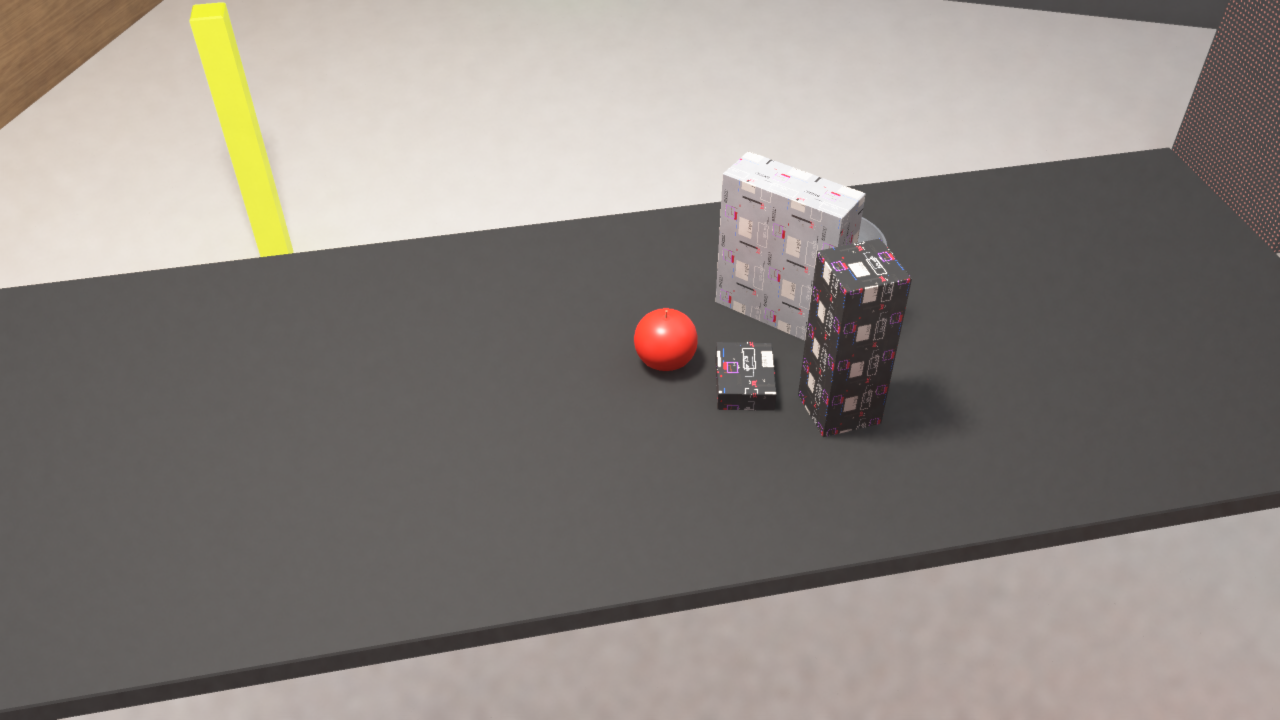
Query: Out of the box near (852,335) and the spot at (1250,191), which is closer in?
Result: the box near (852,335)
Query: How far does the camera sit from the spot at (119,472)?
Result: 3.9 feet
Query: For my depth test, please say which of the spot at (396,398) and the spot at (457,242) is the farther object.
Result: the spot at (457,242)
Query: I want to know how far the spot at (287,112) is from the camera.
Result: 11.1 feet
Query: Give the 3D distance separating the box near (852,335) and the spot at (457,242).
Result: 2.0 feet
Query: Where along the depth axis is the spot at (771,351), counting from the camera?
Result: 4.2 feet
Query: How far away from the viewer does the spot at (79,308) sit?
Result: 4.5 feet
